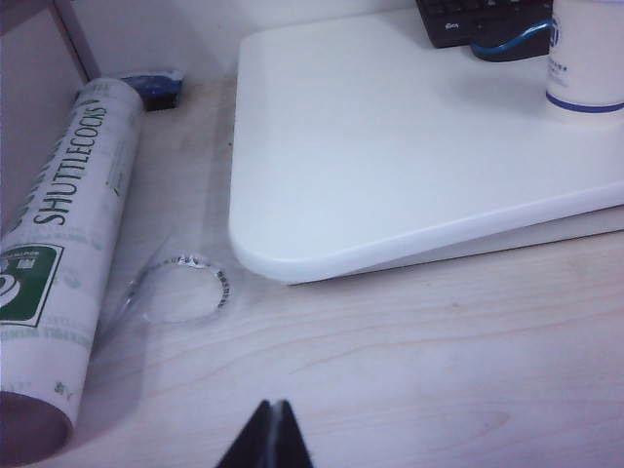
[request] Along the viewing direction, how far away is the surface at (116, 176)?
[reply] Approx. 14.1 in.
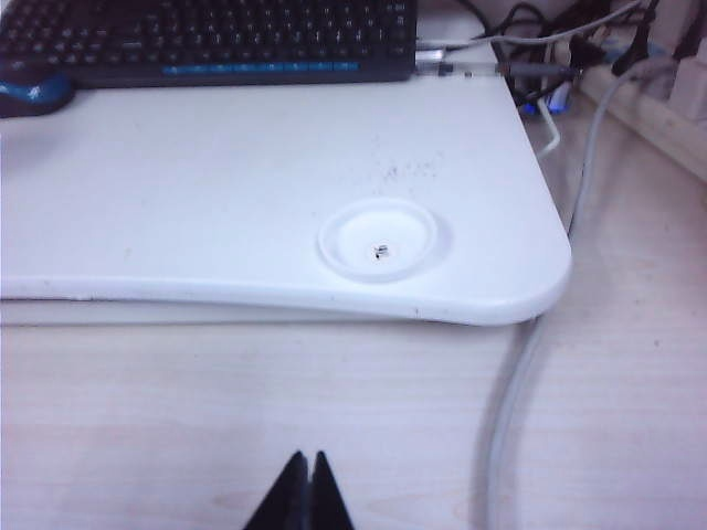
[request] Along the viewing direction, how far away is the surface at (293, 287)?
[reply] Approx. 10.7 in.
